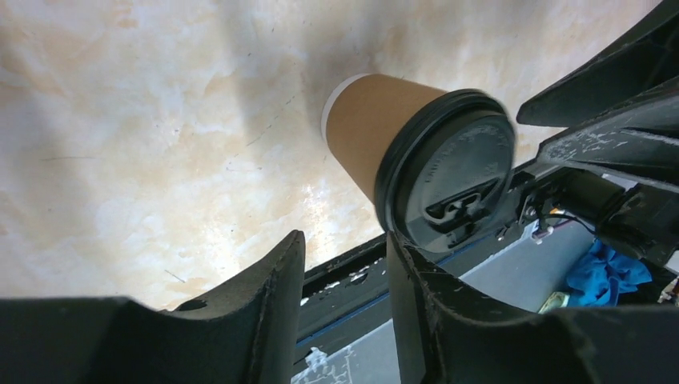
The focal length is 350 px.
Operator: How far away from the viewer does the spot at pixel (626, 48) sit?
Robot: 17.2 cm.
Operator: The spot at pixel (244, 106) or the spot at pixel (84, 142): which one is farther away from the camera?
Robot: The spot at pixel (244, 106).
Operator: distance from camera to the spot at pixel (484, 251)?
Robot: 46.9 cm.
Operator: The spot at pixel (41, 154) or the spot at pixel (618, 214), farther from camera?
Robot: The spot at pixel (618, 214).
